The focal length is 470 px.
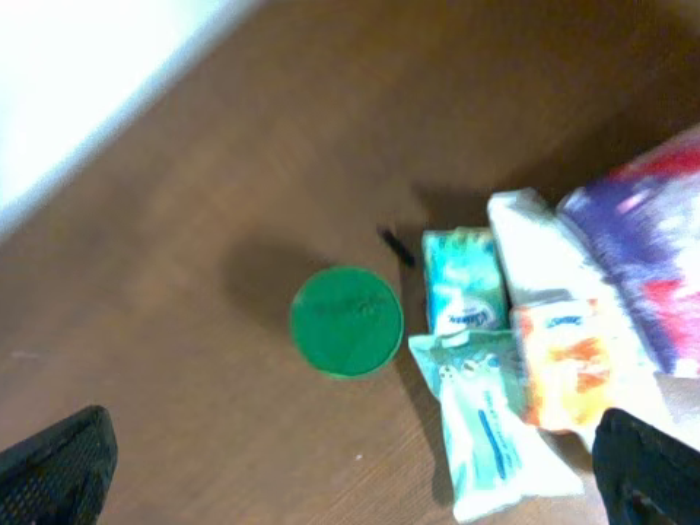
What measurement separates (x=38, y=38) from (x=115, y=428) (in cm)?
27.7

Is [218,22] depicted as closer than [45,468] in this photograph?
No

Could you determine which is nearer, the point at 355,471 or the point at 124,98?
the point at 355,471

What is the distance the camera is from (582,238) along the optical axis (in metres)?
0.30

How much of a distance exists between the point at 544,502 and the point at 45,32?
0.46 metres

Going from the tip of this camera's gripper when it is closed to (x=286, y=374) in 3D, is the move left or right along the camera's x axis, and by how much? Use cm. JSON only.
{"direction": "left", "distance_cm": 4.6}

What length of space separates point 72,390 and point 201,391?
10.3cm

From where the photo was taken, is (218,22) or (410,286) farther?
(218,22)

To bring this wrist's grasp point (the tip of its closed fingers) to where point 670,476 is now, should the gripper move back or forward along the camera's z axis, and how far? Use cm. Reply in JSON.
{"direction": "back", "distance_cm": 2.2}

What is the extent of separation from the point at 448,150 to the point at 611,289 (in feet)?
0.50

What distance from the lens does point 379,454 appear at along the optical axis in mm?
337

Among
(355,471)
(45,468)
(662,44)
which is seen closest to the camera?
(45,468)

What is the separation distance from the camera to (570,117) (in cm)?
36.0

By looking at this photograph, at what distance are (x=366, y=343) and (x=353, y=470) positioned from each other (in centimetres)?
12.4

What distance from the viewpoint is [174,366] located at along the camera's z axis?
0.36 m

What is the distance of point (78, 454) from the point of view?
0.272ft

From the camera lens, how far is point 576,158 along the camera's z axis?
1.164ft

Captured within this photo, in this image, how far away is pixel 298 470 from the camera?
0.34 meters

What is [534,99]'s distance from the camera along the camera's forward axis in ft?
1.19

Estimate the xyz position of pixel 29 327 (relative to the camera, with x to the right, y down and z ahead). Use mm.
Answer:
(-253, 51, 371)

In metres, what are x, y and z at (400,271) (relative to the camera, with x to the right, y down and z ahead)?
(0.038, 0.007, 0.353)

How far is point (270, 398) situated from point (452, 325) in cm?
14.3

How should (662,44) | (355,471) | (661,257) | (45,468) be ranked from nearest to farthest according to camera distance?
(45,468) < (661,257) < (355,471) < (662,44)

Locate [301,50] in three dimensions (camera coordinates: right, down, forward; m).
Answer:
(-0.040, -0.174, 0.385)

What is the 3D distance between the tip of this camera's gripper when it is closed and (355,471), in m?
0.27

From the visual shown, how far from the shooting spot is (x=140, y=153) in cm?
38.4

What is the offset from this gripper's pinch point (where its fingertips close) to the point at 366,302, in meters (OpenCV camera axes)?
(0.010, -0.012, 0.174)
